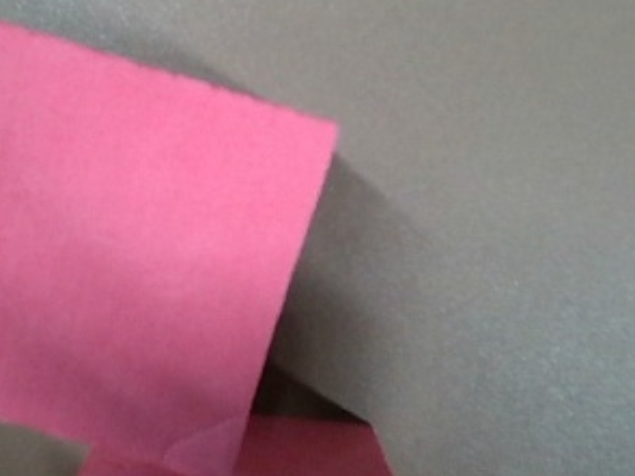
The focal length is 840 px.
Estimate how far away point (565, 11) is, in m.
0.186
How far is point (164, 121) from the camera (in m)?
0.127
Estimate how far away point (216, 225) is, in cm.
12.8
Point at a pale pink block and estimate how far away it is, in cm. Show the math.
Position in the image: (113, 207)
Edges: (47, 431), (153, 70)
Span in the image = sqrt((153 - 47)**2 + (431 - 70)**2) = 376 px
Real span ~ 5.8 cm
Distance from the camera = focal length * real span / span in the image = 840 * 5.8 / 376 = 13.0 cm
